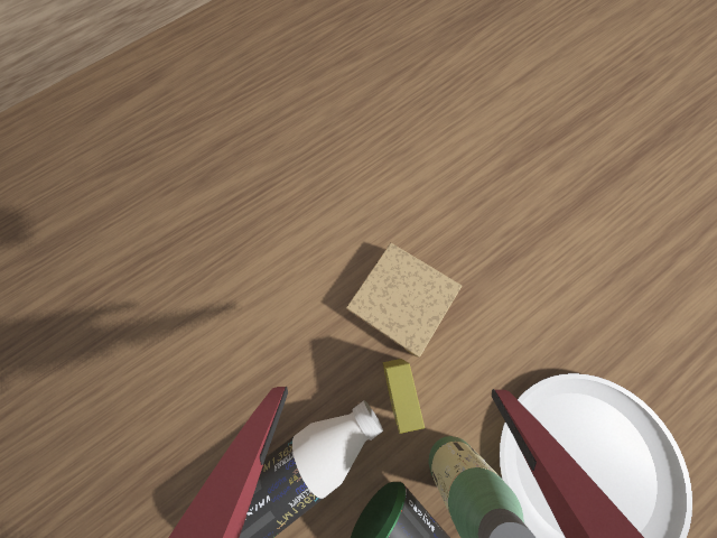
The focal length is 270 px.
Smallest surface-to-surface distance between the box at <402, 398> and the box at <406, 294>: 1.0 centimetres
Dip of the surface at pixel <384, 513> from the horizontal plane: 89°
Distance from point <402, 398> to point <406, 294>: 10.0 centimetres
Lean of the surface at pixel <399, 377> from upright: 90°
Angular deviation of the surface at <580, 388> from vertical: 67°
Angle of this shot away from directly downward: 15°
